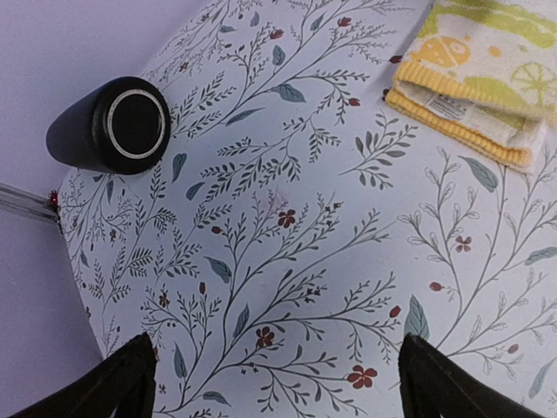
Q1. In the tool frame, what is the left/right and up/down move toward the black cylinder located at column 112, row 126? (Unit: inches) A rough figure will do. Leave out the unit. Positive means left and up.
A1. (6, 2)

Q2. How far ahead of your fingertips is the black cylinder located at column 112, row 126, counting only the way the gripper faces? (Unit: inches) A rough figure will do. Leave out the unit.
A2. 7

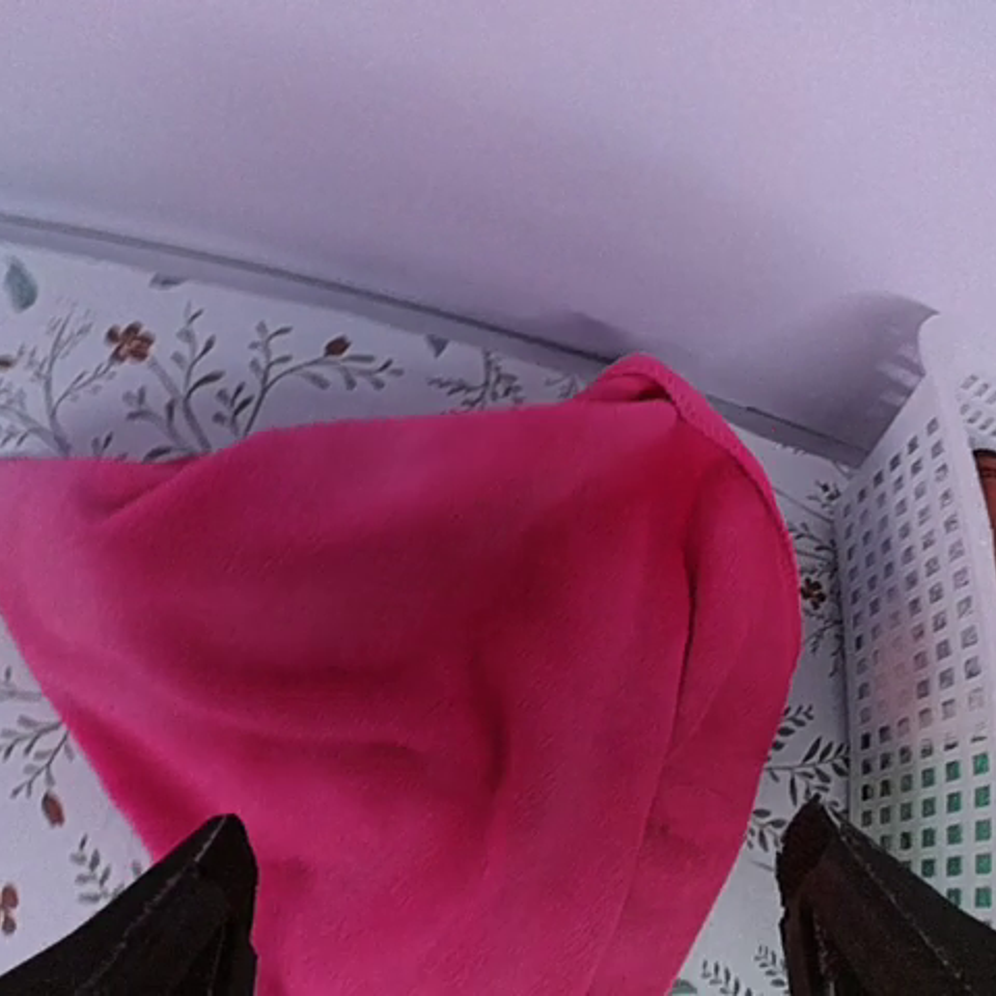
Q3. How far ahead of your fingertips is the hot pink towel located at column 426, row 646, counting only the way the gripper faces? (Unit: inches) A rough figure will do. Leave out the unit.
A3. 4

